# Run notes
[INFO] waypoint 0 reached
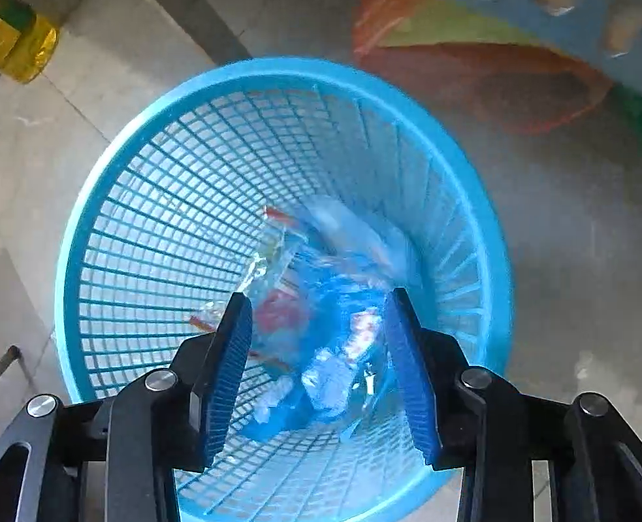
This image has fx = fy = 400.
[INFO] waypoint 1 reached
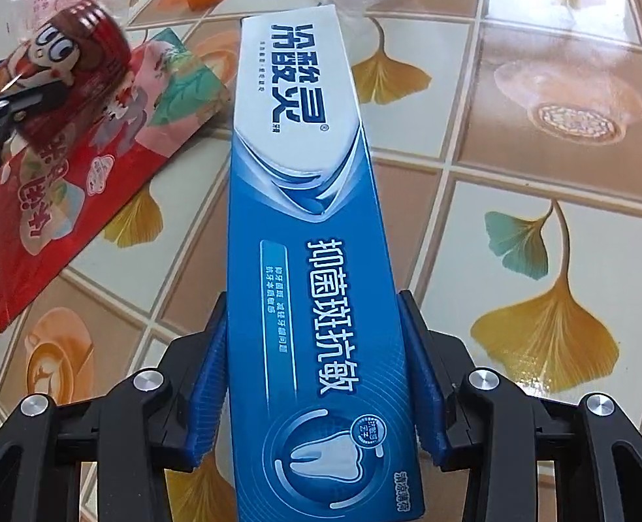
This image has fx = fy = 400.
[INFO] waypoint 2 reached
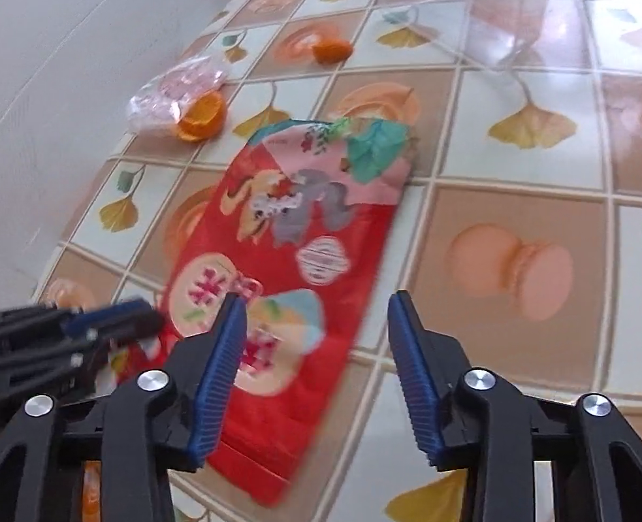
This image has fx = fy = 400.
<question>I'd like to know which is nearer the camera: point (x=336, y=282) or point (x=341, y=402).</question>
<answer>Point (x=341, y=402)</answer>
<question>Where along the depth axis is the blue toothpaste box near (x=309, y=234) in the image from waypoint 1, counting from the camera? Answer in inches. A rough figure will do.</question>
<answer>4 inches</answer>
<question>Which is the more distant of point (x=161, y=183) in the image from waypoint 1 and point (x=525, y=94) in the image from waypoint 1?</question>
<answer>Point (x=161, y=183) in the image from waypoint 1</answer>
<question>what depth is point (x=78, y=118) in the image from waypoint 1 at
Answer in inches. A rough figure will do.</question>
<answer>8 inches</answer>
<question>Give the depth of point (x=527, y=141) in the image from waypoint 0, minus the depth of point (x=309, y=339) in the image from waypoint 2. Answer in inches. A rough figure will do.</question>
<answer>7 inches</answer>
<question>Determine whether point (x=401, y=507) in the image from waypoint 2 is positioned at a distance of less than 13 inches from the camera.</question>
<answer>Yes</answer>
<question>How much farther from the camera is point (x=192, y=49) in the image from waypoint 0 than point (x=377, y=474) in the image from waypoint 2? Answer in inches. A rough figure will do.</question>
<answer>14 inches</answer>
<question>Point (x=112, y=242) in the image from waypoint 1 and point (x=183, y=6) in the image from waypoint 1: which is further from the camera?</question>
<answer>Point (x=183, y=6) in the image from waypoint 1</answer>
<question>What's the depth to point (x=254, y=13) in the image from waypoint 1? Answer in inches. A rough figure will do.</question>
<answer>9 inches</answer>
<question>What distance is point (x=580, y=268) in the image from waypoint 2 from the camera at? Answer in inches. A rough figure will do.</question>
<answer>6 inches</answer>
